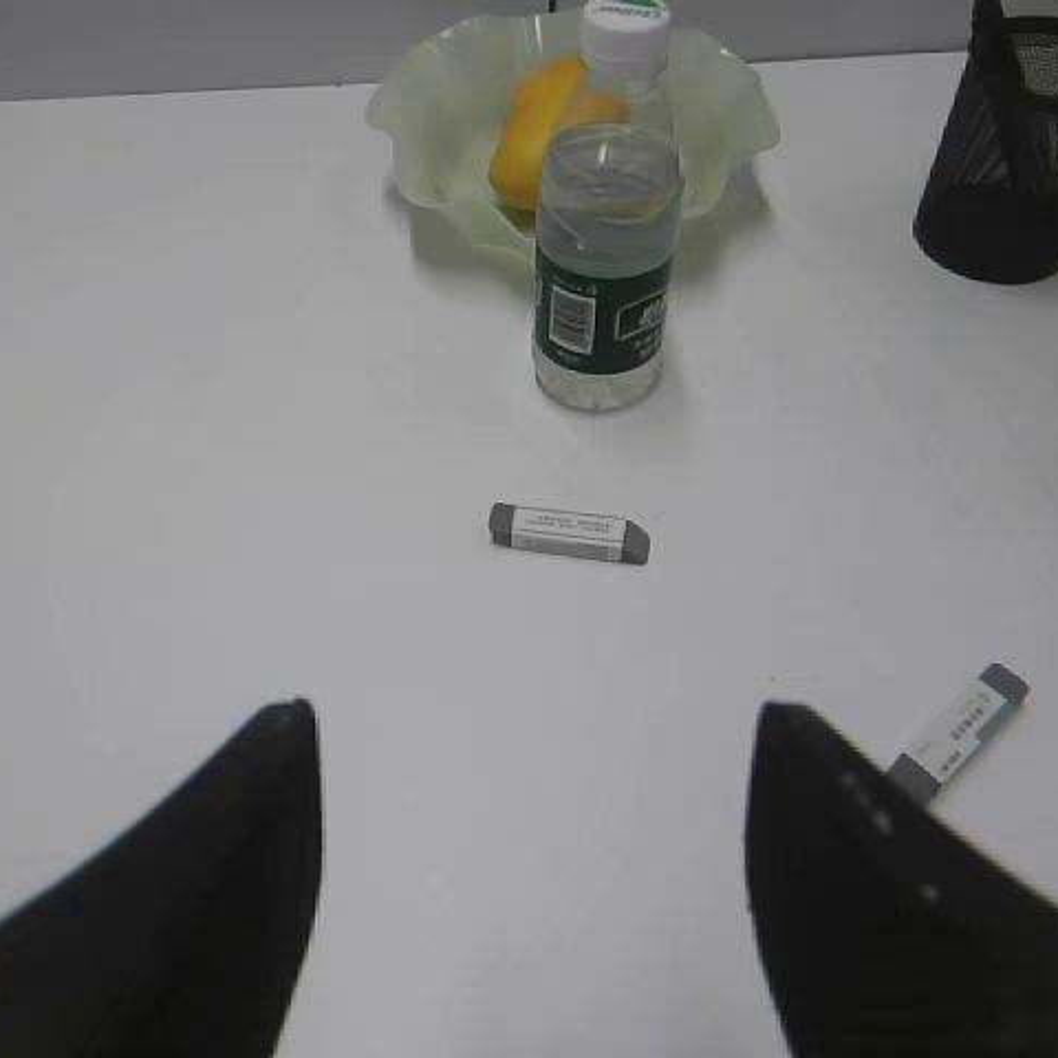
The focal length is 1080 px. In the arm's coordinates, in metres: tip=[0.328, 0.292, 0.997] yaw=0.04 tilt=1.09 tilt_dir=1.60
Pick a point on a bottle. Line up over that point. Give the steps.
Bottle: at (611, 186)
Where the gripper would land: below the image
Offset right in the image ≈ 0.036 m
Offset up in the image ≈ 0.306 m
Image right, in the arm's axes = (cos(yaw), sin(yaw)) = (cos(0.04), sin(0.04)) = (0.999, 0.040)
Image up, in the arm's axes = (-sin(yaw), cos(yaw)) = (-0.040, 0.999)
Move = offset right · image right + offset up · image up = 0.036 · (0.999, 0.040) + 0.306 · (-0.040, 0.999) = (0.024, 0.307) m
Target = tip + move = (0.328, 0.292) + (0.024, 0.307) = (0.352, 0.599) m
Length of the move = √(0.024² + 0.307²) = 0.308 m
Lined up before the move (within 0.02 m)? 0.308 ≥ 0.02, so no
